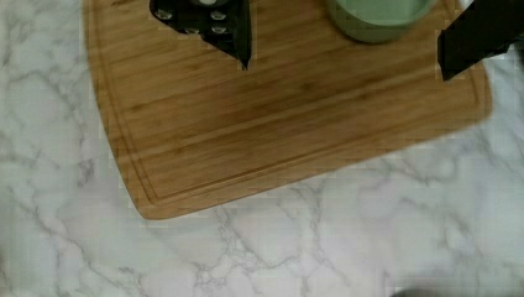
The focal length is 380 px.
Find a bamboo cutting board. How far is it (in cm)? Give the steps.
Location: (223, 133)
Endpoints: (100, 109), (490, 109)
Span in pixels = 490 - 100 = 390 px
True span ≈ 42.7 cm
Depth = focal length × true span / span in pixels = 380 × 42.7 / 390 = 41.6 cm
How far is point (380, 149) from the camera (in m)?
0.41
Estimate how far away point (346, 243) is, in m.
0.41
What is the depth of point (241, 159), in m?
0.41
